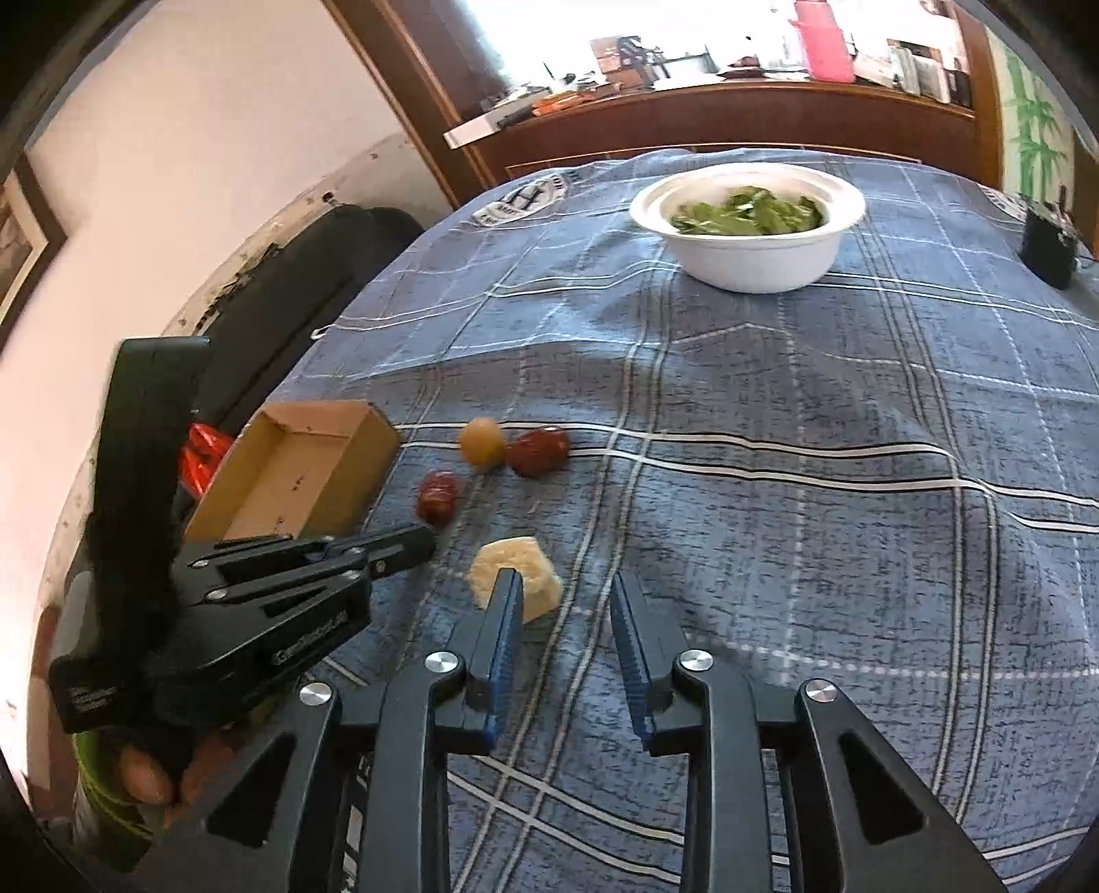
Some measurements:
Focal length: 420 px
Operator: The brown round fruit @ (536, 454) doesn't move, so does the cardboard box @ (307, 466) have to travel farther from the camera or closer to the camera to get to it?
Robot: Closer
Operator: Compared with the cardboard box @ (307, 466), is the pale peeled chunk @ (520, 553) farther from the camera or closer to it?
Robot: Closer
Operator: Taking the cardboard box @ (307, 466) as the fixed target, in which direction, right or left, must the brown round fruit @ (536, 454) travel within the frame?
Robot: Left
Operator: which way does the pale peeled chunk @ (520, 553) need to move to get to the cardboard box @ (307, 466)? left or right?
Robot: Left
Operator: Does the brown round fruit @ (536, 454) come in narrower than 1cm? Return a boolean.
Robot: False
